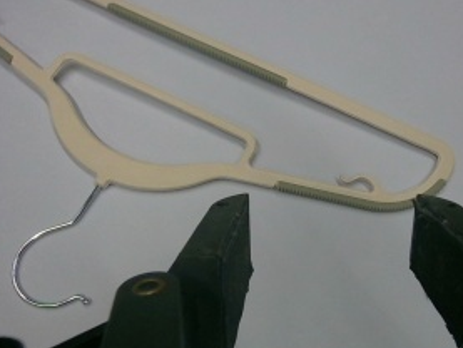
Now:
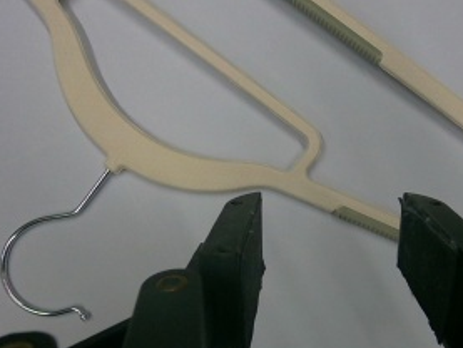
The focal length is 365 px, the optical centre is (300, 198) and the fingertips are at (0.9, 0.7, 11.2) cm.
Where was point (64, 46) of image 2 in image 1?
[59, 109]
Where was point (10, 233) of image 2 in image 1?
[19, 247]
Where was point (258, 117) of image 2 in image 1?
[207, 133]
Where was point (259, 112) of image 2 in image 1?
[207, 129]
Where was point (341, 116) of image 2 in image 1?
[267, 122]
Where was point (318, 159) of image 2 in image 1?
[256, 153]
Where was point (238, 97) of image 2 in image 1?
[190, 122]
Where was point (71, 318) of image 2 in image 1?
[72, 306]
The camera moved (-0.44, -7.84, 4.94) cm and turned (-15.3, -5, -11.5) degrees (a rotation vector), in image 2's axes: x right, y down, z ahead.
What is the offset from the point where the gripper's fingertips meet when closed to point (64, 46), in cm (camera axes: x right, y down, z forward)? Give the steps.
In image 1: (59, 109)
Lens distortion: small
Corrected for the turn = (59, 109) rotated by (15.3, 5, 11.5) degrees = (110, -45)
Disparity in y = -45 - 46 = -91 px
Pixels from centre = -45 - 198 = -243 px
Depth = (focal length * move down - pixels from centre * move ahead) / disparity = (365 * (-7.84) - (-243) * 4.94) / (-91) = (-2861.6 - (-1200.42)) / (-91) = -1661.18 / (-91) = 18.3 cm
Right of the camera ~ -12.0 cm
Down from the camera ~ -7.7 cm
From the fingertips = (right, down, depth) - fingertips = (-12.0, -7.7, 18.3) - (0.9, 0.7, 11.2) = (-12.9, -8.4, 7.1) cm
Between the fingers? no
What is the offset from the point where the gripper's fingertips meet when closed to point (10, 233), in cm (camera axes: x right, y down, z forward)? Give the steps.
In image 1: (19, 247)
Lens distortion: small
Corrected for the turn = (19, 247) rotated by (15.3, 5, 11.5) degrees = (67, 98)
Disparity in y = 98 - 233 = -135 px
Pixels from centre = 98 - 198 = -100 px
Depth = (focal length * move down - pixels from centre * move ahead) / disparity = (365 * (-7.84) - (-100) * 4.94) / (-135) = (-2861.6 - (-494)) / (-135) = -2367.6 / (-135) = 17.5 cm
Right of the camera = (x - centre x) * depth / focal length = (10 - 300) * 17.5 / 365 = -13.9 cm
Down from the camera = (y - centre y) * depth / focal length = (233 - 198) * 17.5 / 365 = 1.7 cm
From the fingertips = (right, down, depth) - fingertips = (-13.9, 1.7, 17.5) - (0.9, 0.7, 11.2) = (-14.8, 1.0, 6.3) cm
Between the fingers? no
